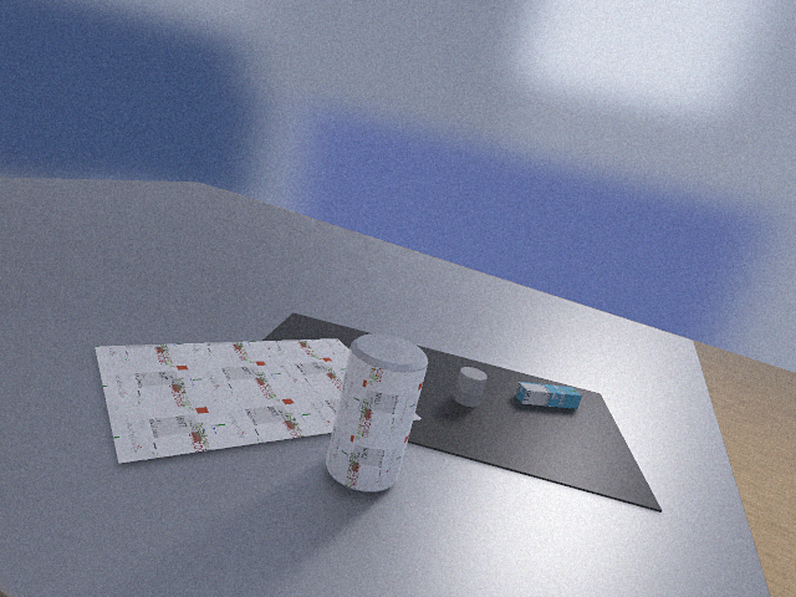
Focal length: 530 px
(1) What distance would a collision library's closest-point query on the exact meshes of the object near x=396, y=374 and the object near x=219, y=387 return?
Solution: ~2.6 cm
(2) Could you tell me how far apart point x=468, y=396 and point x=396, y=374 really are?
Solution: ~24.3 cm
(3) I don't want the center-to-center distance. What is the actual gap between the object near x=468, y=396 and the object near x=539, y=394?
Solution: ~6.2 cm
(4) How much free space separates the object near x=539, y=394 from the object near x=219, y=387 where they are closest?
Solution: ~16.2 cm
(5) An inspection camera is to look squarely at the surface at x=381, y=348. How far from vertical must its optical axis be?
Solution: ~0 degrees
